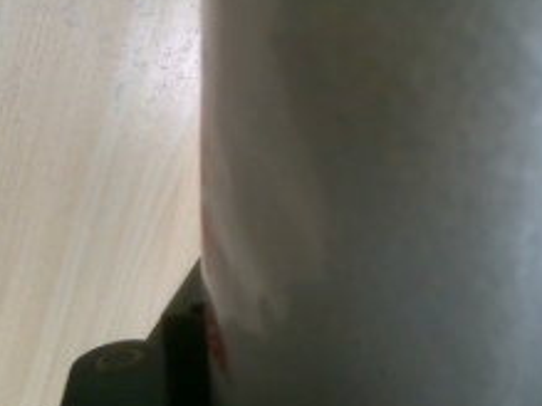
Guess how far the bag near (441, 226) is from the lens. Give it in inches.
2.0
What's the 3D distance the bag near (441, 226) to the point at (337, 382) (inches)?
0.8
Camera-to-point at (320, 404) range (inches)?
2.3
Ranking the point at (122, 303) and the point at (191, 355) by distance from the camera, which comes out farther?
point at (122, 303)
